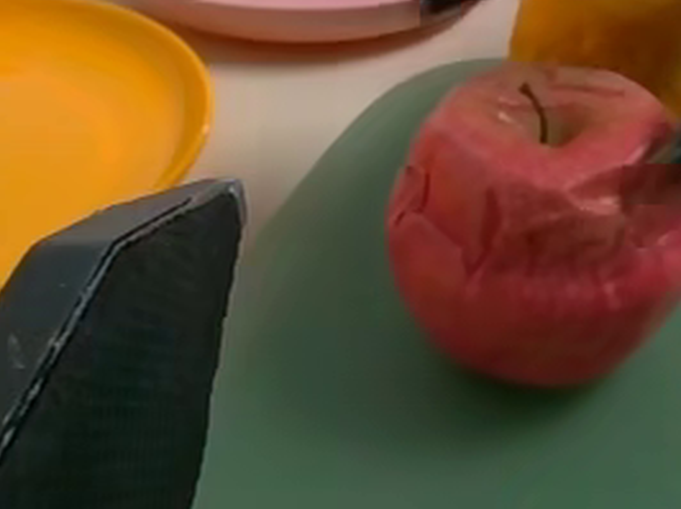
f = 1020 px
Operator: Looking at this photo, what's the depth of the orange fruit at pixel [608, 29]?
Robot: 30.0 cm.
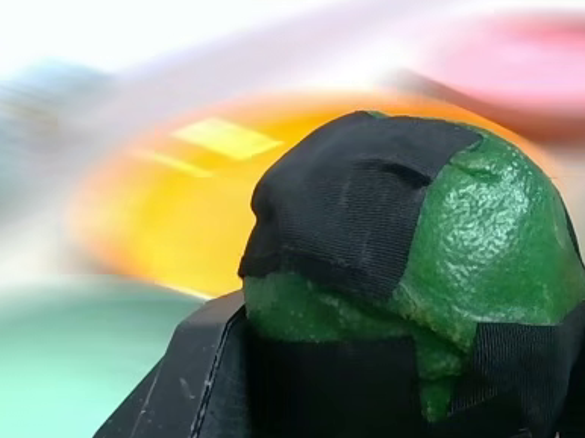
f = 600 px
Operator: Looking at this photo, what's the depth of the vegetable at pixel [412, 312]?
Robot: 6.5 cm.
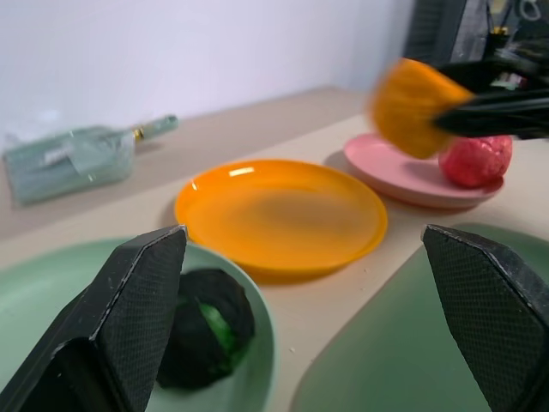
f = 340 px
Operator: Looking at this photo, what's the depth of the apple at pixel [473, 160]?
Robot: 37.7 cm.
